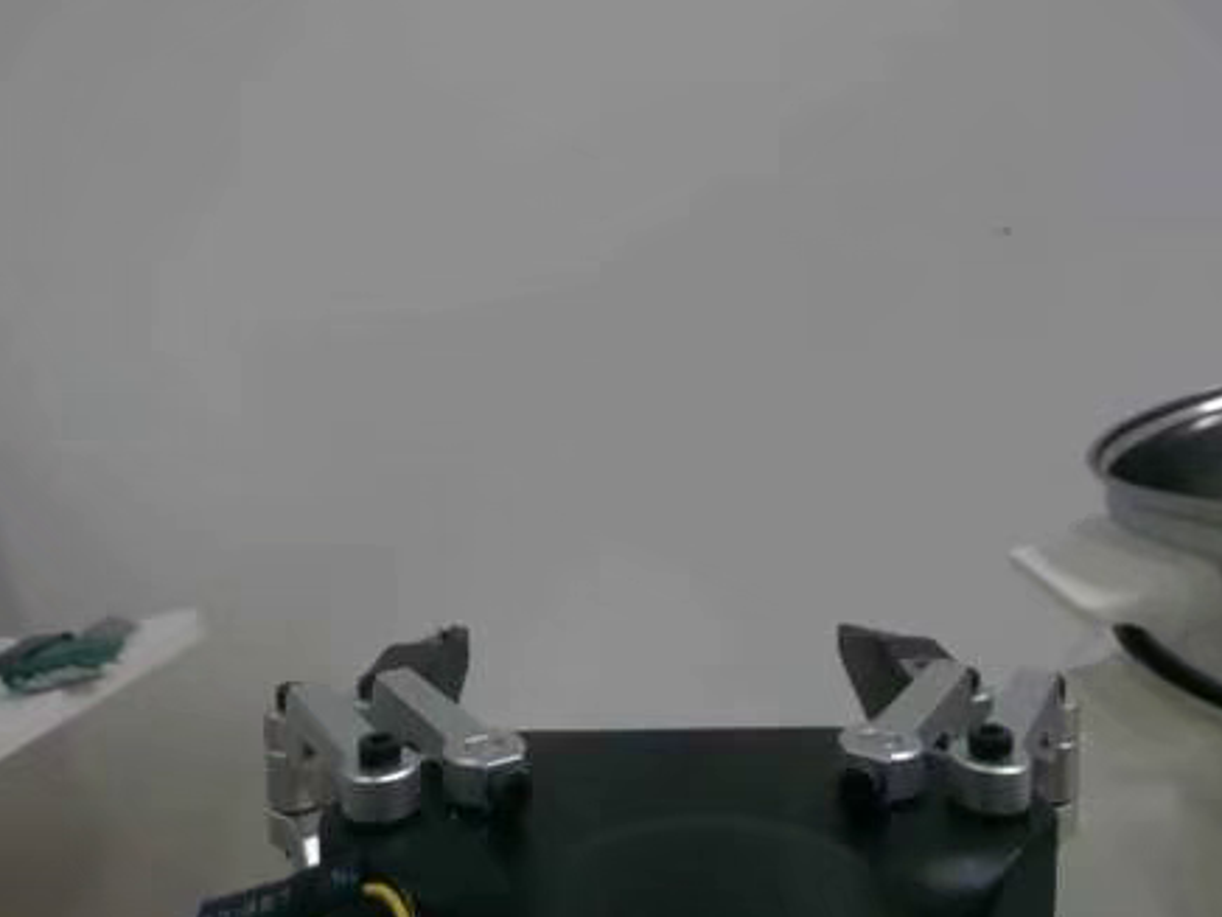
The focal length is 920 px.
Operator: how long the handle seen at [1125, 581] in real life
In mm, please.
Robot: About 71 millimetres
